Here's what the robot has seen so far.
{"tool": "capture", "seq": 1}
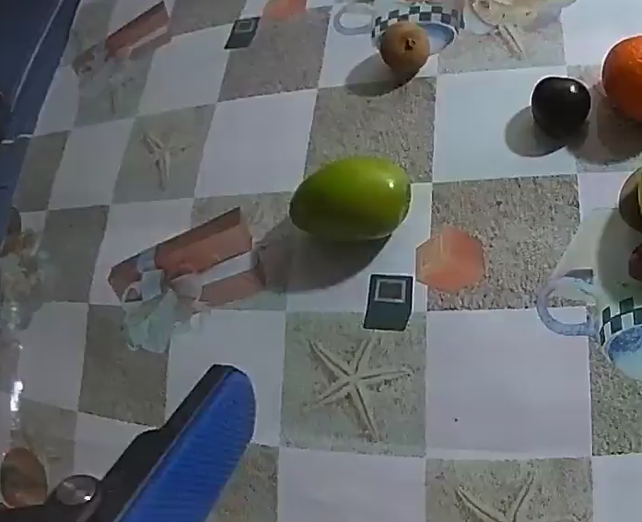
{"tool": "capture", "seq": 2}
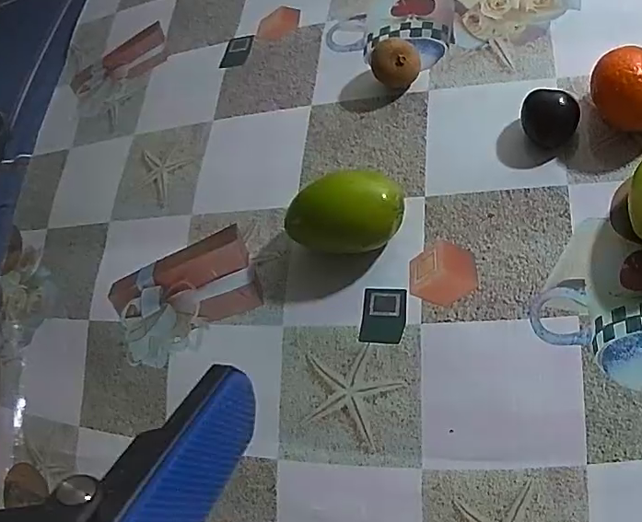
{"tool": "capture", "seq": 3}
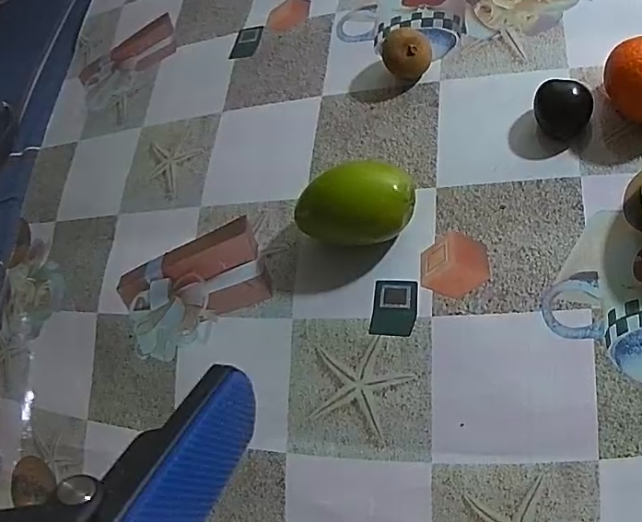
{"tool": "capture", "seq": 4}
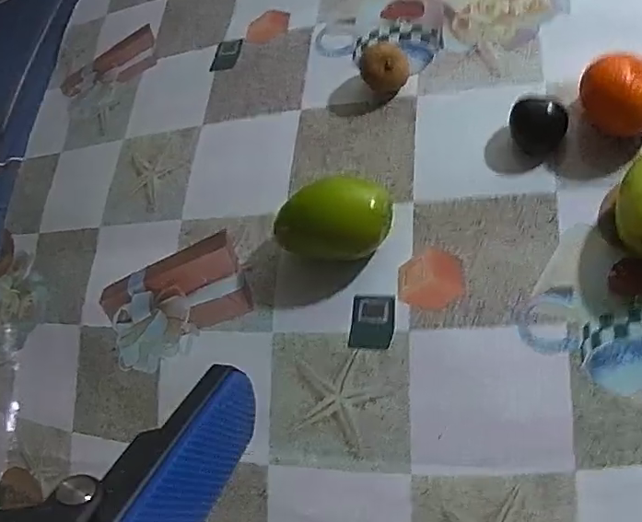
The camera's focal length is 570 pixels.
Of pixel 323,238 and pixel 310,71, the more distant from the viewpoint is pixel 310,71.
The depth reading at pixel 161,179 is 32.7 centimeters.
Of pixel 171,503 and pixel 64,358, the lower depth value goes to pixel 171,503.
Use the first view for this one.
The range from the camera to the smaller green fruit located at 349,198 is 23.2 centimeters.
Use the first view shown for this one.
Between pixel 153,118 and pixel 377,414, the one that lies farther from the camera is pixel 153,118.
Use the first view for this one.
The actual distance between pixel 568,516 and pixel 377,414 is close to 8.8 centimeters.
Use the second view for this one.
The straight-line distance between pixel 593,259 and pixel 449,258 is 6.2 centimeters.
